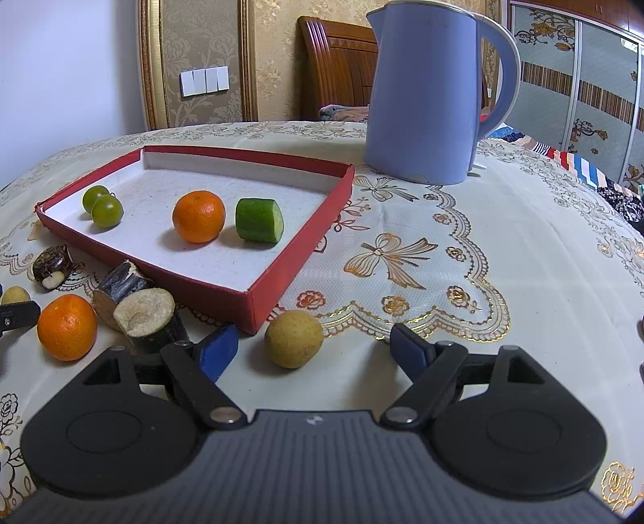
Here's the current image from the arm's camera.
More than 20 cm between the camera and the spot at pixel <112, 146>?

Yes

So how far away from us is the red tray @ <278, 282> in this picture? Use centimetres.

17.4 cm

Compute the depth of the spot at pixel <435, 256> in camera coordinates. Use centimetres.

21.9 cm

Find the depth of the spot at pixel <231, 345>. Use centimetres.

13.1 cm

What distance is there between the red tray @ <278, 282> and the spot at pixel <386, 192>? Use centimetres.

18.9 cm

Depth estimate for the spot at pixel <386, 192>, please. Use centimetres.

31.1 cm

